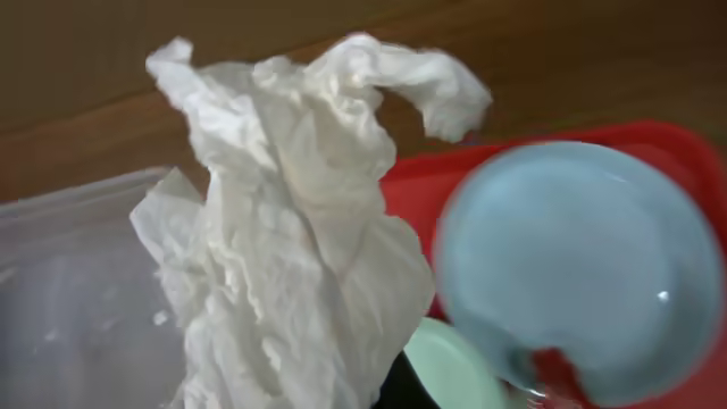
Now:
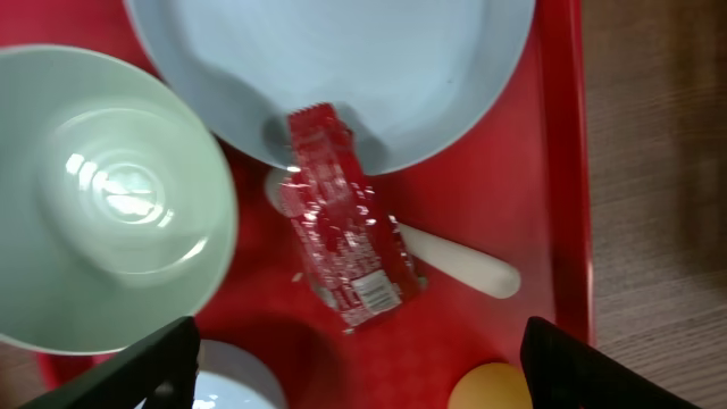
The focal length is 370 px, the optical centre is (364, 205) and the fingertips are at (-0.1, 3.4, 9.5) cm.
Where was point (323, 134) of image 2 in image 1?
[557, 370]
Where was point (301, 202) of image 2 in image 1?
out of view
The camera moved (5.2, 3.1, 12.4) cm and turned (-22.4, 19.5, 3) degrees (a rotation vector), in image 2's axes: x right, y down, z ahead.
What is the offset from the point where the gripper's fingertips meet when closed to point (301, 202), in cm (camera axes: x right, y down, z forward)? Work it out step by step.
Same point in image 1: out of view, so can't triangulate
Depth by eye: about 16.7 cm
Right of the camera = (x - centre x) * depth / focal length = (301 - 364) * 16.7 / 370 = -2.8 cm
Down from the camera = (y - centre y) * depth / focal length = (202 - 205) * 16.7 / 370 = -0.1 cm
From the fingertips = (right, down, depth) - fingertips = (-2.8, -0.1, 16.7) - (-0.1, 3.4, 9.5) = (-2.7, -3.5, 7.2) cm
Between the fingers? no
